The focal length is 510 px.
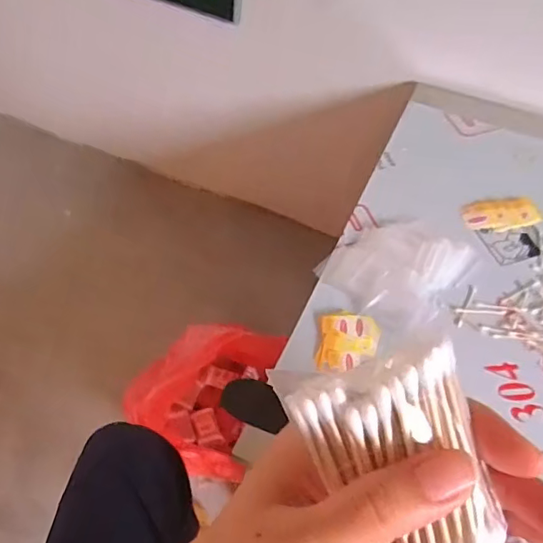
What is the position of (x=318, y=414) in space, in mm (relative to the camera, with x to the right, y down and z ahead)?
(15, 47, 162)

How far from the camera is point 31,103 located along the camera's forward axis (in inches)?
80.92

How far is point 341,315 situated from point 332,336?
0.04 meters

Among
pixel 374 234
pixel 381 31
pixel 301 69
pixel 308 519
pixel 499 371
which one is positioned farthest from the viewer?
pixel 301 69

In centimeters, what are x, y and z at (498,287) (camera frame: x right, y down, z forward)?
(32.6, 3.2, 79.4)

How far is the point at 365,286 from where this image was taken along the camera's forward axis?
2.525 feet

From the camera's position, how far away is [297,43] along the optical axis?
1.47 metres

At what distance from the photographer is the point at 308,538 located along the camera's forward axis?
0.15 meters

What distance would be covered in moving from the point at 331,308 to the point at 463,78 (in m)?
0.81

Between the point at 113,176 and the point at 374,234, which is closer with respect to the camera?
the point at 374,234

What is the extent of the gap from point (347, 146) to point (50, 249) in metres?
0.88

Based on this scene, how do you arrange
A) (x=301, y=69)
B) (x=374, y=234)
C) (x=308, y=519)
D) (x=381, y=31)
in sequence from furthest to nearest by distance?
(x=301, y=69) > (x=381, y=31) > (x=374, y=234) > (x=308, y=519)

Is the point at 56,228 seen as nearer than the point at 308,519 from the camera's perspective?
No

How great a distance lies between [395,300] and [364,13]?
2.822ft

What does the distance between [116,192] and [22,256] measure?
32.7 centimetres

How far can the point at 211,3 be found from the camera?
3.776 ft

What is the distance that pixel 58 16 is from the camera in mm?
1947

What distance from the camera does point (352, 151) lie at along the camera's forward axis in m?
1.52

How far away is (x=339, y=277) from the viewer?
77.7 cm

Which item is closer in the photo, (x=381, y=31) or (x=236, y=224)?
(x=381, y=31)

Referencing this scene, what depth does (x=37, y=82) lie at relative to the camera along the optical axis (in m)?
2.08

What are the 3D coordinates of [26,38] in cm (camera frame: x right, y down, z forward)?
(-91.9, -83.8, 202.8)

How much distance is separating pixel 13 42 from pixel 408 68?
1.48 metres
